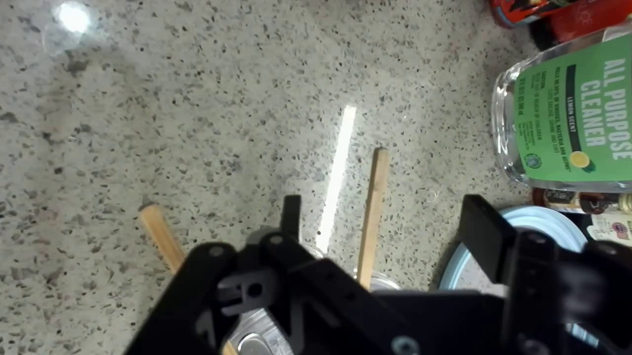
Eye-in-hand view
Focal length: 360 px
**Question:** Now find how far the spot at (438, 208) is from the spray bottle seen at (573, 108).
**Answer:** Around 11.4 centimeters

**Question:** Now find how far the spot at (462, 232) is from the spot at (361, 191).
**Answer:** Around 10.1 centimeters

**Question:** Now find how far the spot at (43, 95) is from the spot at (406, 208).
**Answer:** Around 23.8 centimeters

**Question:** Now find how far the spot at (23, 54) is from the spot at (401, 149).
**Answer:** Around 23.7 centimeters

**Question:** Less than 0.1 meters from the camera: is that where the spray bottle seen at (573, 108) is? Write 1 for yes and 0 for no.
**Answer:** 0

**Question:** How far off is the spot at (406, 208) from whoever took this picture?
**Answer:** Around 27.7 centimeters

